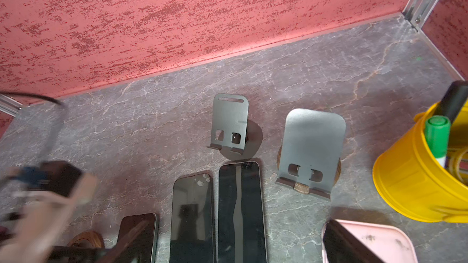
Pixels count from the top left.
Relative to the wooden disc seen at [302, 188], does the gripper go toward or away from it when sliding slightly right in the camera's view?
Toward
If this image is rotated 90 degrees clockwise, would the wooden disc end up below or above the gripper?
Below
